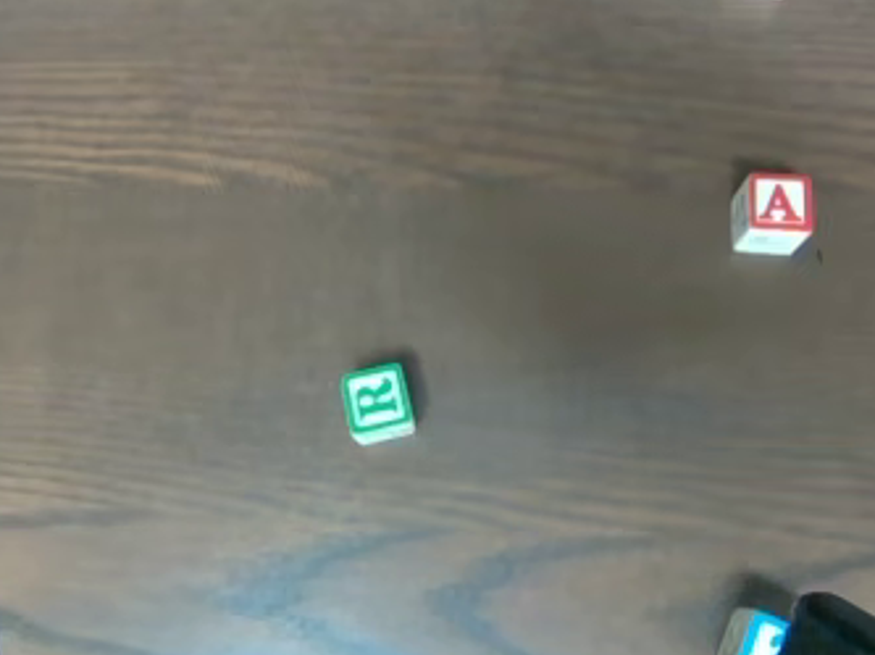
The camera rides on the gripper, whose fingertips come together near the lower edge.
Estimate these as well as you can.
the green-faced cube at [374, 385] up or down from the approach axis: down
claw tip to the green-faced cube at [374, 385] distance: 31.1 cm
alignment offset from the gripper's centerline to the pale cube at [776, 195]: 19.3 cm right, 5.0 cm down
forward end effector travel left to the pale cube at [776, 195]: 32.9 cm
